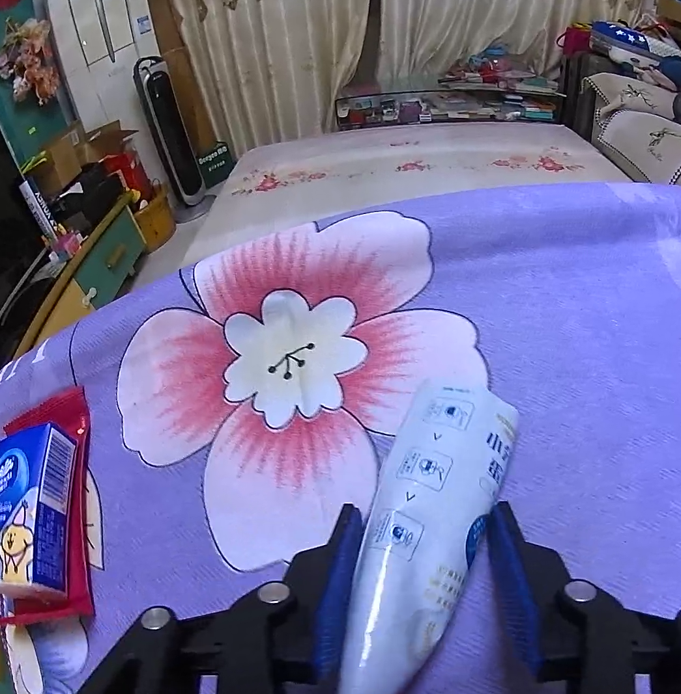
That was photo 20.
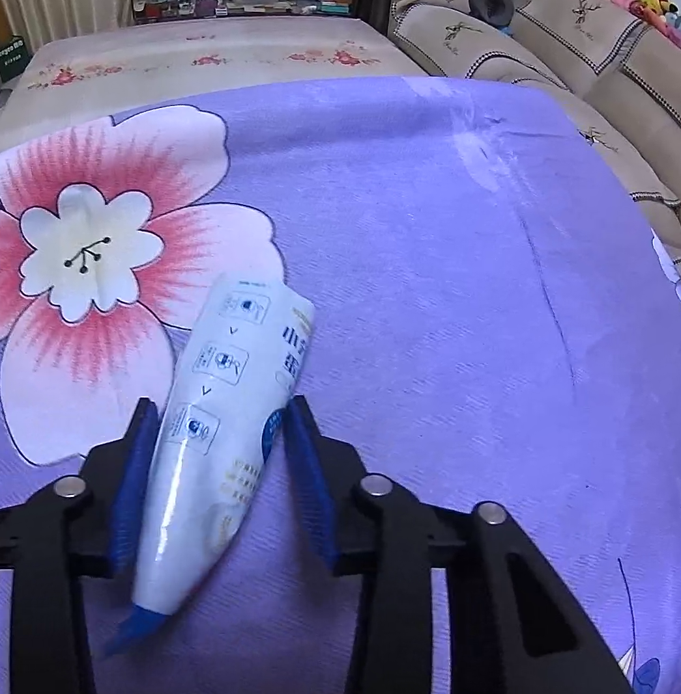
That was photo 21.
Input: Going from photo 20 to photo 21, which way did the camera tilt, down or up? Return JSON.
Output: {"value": "down"}
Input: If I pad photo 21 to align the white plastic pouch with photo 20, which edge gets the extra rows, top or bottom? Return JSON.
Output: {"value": "top"}
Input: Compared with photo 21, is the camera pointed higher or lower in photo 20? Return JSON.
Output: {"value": "higher"}
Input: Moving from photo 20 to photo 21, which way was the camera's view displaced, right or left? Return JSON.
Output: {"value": "right"}
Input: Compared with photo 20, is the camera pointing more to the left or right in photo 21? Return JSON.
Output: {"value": "right"}
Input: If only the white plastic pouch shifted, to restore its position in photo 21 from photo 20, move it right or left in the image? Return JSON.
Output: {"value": "left"}
